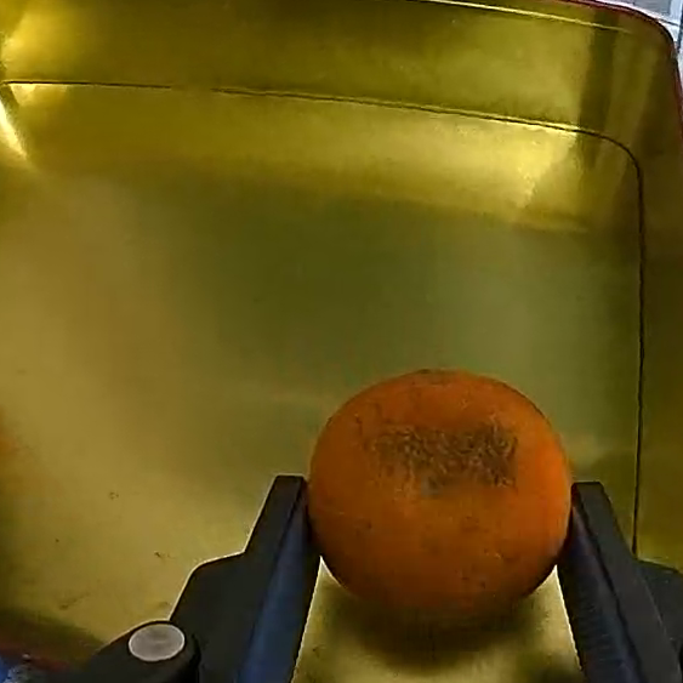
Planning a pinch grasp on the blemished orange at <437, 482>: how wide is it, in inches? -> About 1.5in
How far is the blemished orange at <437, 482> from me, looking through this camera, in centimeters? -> About 10.2cm
